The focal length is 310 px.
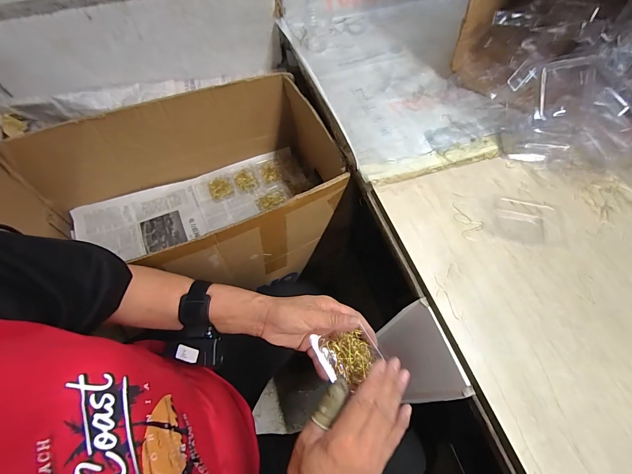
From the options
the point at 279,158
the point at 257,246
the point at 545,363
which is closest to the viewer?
the point at 545,363

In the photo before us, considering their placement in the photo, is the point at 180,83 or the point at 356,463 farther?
the point at 180,83

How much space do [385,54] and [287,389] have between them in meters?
0.984

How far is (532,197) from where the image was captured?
1.552ft

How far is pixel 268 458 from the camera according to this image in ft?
1.579

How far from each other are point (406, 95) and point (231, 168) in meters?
0.466

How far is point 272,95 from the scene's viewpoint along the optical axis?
2.358ft

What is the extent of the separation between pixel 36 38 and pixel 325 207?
66.6cm

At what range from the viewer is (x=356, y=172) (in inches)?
20.73

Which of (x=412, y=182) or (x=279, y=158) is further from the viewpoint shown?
(x=279, y=158)

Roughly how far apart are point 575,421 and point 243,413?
1.300ft

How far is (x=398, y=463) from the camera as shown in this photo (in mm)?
442

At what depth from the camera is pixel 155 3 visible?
631 mm

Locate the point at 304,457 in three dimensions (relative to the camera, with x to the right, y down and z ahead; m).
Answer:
(-0.011, 0.201, 0.286)

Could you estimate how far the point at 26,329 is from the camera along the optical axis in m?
0.240

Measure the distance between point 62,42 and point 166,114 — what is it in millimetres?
247

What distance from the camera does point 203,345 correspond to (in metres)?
0.372

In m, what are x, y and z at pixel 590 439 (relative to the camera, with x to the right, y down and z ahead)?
(0.281, 0.207, 0.321)

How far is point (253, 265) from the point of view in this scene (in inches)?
23.69

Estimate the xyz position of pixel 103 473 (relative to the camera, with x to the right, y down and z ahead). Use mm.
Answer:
(-148, 165, 218)

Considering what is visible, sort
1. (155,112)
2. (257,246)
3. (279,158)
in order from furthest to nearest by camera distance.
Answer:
1. (279,158)
2. (155,112)
3. (257,246)

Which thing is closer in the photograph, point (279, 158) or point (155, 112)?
point (155, 112)

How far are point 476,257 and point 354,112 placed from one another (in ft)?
1.088
